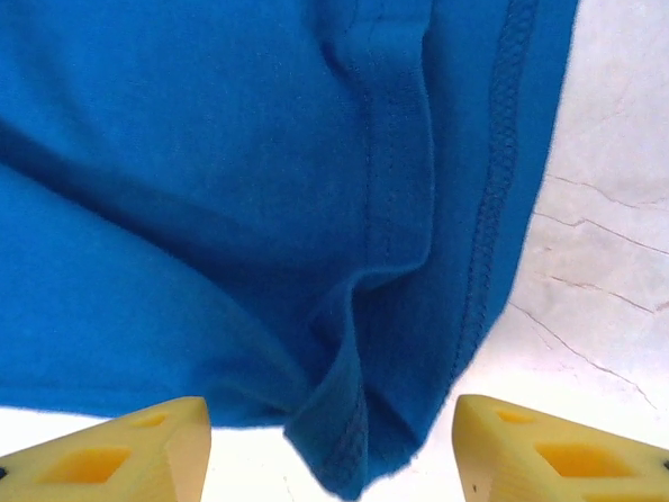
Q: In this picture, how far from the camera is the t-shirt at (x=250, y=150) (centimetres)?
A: approximately 11.3 centimetres
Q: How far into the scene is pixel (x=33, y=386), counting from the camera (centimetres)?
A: approximately 12.0 centimetres
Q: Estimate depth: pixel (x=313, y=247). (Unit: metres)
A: approximately 0.119 metres
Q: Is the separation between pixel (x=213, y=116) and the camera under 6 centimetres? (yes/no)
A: no
